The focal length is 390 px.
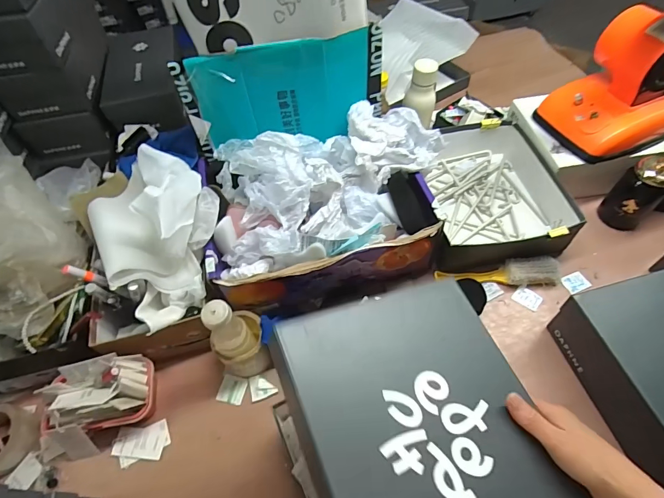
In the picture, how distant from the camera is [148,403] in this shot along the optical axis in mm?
599

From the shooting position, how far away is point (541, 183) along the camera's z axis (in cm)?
78.8

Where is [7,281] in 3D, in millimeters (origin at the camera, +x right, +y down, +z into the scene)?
(-517, 51, 617)

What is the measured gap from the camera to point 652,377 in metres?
0.513

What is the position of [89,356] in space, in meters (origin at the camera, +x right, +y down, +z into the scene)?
(-0.390, 0.173, 0.624)

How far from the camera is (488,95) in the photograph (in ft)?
3.659

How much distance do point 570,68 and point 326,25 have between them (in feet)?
2.767

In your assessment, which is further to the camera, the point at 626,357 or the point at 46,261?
the point at 46,261

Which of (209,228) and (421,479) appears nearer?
(421,479)

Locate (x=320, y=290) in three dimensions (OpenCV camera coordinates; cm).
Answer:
(-2.2, 7.7, 71.2)

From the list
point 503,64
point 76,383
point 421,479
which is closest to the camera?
point 421,479

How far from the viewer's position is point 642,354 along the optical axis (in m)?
0.532

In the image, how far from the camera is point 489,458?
368 mm

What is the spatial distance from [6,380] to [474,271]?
874 mm

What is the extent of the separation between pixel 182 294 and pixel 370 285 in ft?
1.087

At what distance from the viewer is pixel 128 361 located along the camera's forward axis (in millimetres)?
607

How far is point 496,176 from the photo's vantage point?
86.7 centimetres

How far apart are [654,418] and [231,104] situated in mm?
785

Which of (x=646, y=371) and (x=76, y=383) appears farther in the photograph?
(x=76, y=383)

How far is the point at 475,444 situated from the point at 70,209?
0.780m

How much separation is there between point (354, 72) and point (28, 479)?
2.763 feet

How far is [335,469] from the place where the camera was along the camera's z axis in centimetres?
33.5

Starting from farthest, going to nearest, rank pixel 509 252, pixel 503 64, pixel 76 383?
pixel 503 64 > pixel 509 252 > pixel 76 383
